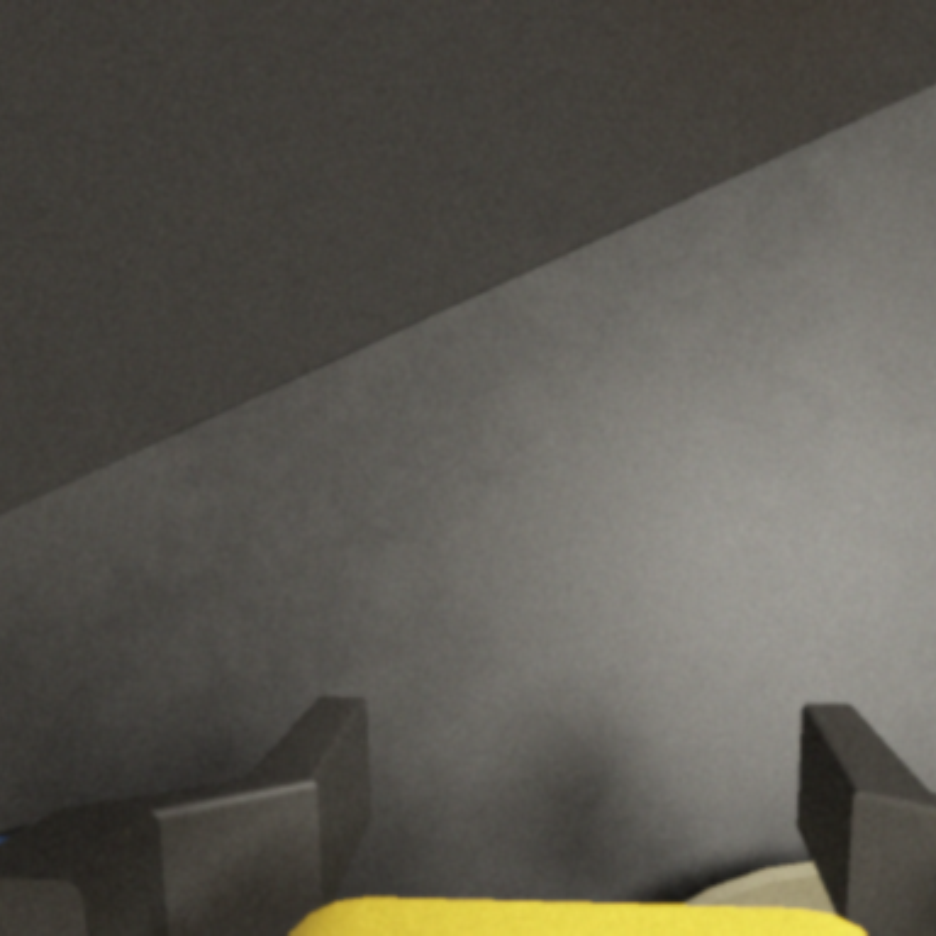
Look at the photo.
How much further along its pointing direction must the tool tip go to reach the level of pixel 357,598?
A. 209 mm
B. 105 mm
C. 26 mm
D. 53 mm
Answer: B
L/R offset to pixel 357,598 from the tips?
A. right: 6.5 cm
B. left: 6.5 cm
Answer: B
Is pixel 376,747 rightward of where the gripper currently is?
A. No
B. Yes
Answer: A
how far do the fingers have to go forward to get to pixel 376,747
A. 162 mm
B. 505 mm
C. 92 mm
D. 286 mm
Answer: C
